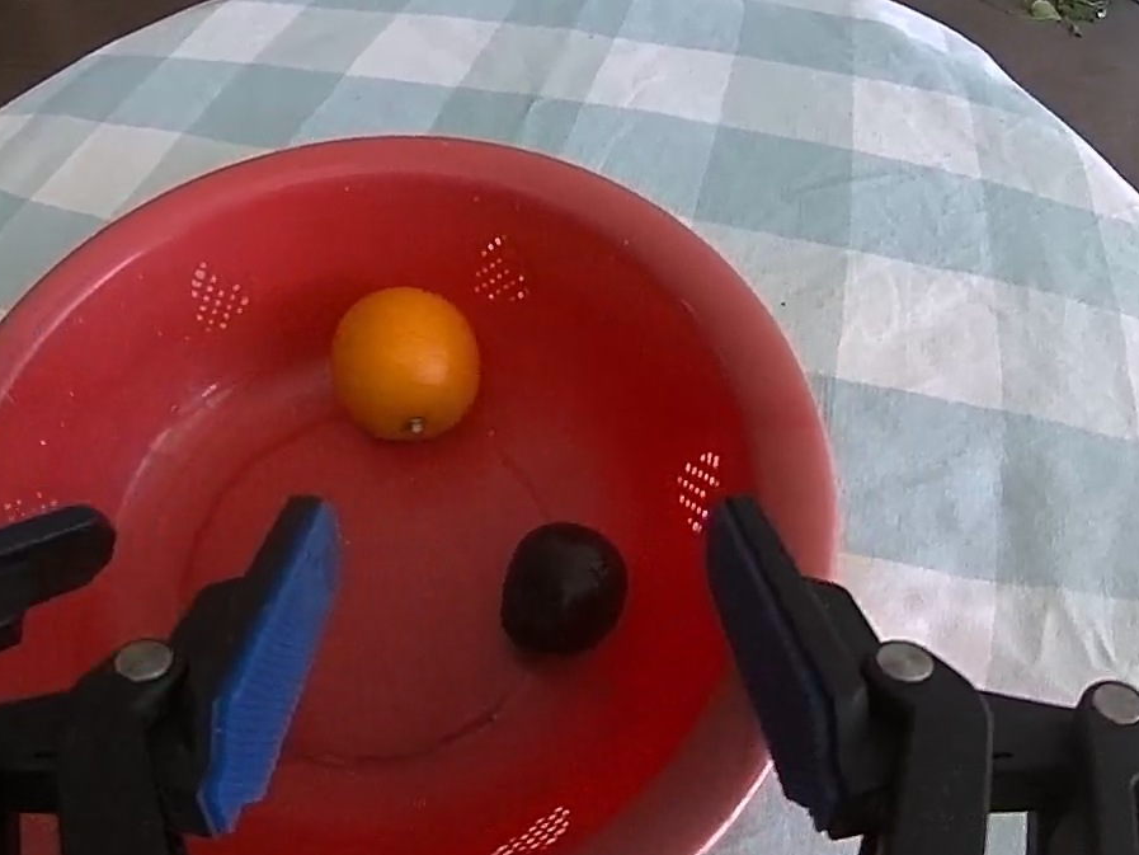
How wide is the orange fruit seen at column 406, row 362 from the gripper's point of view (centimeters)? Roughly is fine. 4
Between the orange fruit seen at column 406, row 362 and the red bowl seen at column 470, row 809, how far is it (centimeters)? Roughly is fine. 10
